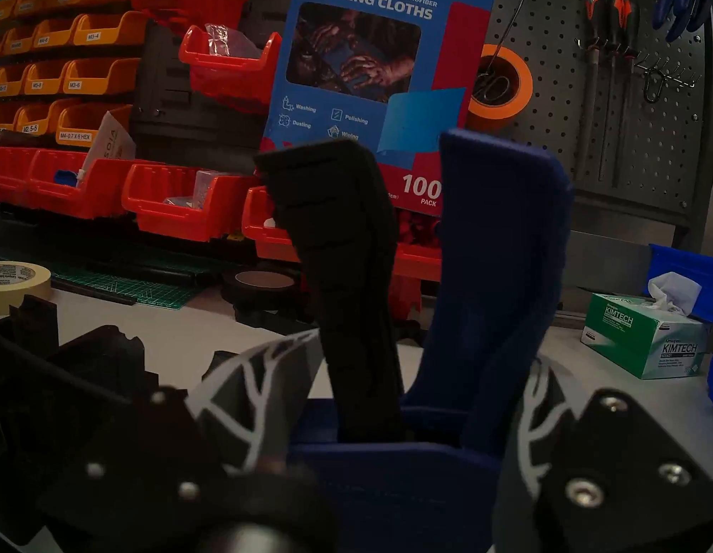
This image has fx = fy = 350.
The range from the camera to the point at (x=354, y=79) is 286 millimeters.
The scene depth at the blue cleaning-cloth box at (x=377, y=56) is 280 millimeters.
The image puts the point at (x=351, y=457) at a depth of 100 millimeters.
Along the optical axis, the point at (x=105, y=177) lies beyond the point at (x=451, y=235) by 299 millimeters.
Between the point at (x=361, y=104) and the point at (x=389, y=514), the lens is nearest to the point at (x=389, y=514).
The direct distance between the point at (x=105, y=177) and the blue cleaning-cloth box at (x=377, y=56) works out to 341 millimeters.
